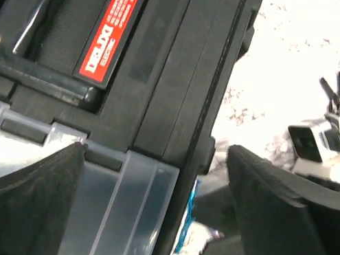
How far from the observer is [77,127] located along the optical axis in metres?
0.155

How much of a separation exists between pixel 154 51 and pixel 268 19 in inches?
13.26

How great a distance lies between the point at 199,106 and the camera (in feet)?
0.568

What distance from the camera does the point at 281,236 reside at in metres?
0.087

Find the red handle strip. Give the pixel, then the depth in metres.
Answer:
[118,21], 0.165 metres

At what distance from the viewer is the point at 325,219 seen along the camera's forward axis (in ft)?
0.205

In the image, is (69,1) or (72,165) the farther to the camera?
(69,1)

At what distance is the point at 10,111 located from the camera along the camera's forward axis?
150 millimetres

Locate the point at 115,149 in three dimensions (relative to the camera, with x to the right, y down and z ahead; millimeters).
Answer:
(-32, 13, 156)

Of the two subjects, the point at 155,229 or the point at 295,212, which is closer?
the point at 295,212

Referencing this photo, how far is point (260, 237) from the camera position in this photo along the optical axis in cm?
10.5

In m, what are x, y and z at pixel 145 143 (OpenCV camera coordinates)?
(-0.015, 0.010, 0.164)

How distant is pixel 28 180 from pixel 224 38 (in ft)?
0.478

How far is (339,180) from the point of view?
1.453 ft

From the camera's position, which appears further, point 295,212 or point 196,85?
point 196,85

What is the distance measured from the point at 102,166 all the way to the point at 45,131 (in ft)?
0.124

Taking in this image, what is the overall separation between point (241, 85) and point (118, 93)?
0.289 m

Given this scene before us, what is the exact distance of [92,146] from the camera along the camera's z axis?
0.154 m
